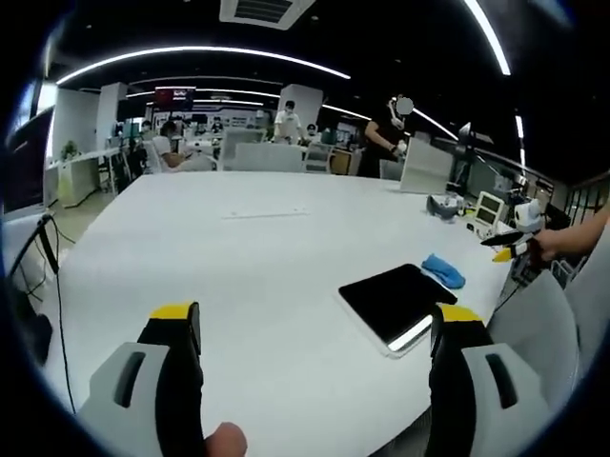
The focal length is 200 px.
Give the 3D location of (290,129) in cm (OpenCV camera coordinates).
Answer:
(-41.2, -170.1, 329.7)

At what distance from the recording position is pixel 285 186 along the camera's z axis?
977 millimetres

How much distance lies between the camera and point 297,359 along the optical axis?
222 mm

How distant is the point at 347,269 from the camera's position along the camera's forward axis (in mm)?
423

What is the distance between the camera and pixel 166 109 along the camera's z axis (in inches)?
69.21

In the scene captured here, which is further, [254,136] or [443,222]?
[254,136]

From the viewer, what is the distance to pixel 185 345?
61mm

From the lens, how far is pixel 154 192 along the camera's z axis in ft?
2.24

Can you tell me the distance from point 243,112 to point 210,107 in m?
0.97

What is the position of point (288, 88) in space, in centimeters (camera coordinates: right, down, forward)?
(-62.5, -340.8, 418.2)

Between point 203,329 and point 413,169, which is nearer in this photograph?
point 203,329

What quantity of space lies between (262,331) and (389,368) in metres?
0.19

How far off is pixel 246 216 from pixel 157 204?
14.83 inches

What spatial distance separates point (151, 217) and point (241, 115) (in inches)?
205.77

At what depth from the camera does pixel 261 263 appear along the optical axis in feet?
1.32

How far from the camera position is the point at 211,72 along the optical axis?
3197mm

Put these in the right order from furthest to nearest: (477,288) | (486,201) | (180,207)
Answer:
(486,201) > (180,207) > (477,288)

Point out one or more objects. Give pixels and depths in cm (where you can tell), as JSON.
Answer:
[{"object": "mirror", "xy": [398, 303]}, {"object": "cloth", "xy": [443, 270], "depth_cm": 42.7}]
